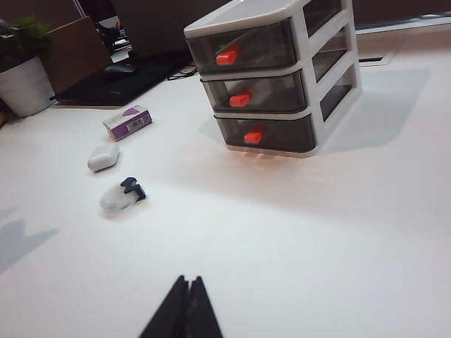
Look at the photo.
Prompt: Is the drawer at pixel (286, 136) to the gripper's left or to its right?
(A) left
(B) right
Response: (B)

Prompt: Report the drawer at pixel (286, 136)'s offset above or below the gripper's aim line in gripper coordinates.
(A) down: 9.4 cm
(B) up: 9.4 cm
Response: (A)

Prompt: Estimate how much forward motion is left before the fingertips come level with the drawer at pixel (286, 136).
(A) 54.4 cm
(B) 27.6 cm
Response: (B)

